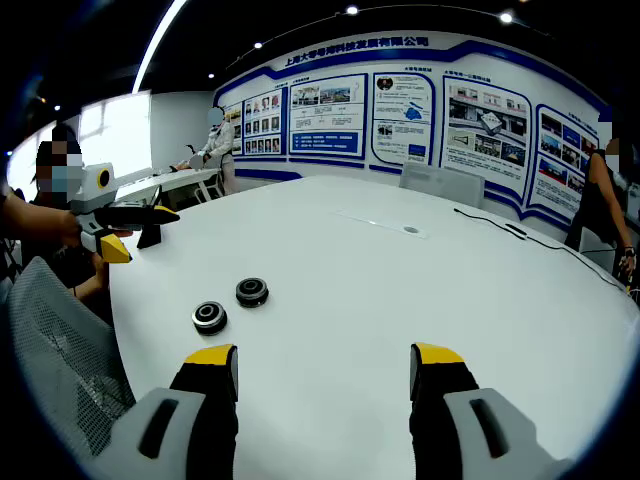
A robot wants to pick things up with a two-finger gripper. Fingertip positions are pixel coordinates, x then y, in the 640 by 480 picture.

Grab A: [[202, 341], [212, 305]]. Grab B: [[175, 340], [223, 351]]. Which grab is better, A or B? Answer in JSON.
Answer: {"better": "A", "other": "misses"}

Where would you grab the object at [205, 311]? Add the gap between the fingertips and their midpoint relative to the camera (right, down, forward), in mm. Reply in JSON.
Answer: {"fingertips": [[187, 330], [234, 311]], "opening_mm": 65, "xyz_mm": [-133, 86, 214]}

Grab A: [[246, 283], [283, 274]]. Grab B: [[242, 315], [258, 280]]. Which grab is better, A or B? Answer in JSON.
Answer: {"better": "B", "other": "slips"}

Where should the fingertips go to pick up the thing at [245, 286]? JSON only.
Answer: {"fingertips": [[229, 300], [276, 291]]}

